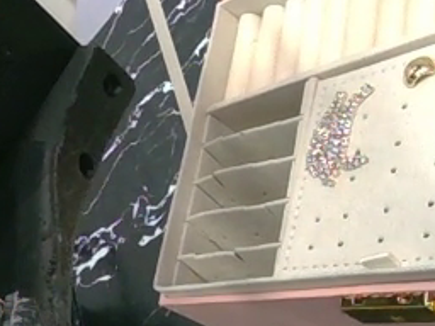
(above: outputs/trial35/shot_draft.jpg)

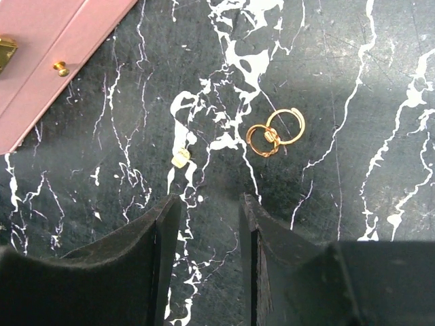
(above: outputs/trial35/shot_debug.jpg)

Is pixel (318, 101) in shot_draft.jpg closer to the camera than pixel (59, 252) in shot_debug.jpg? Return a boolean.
false
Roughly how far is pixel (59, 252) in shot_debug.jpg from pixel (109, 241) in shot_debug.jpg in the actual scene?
0.231 meters
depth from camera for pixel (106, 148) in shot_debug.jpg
0.230 meters
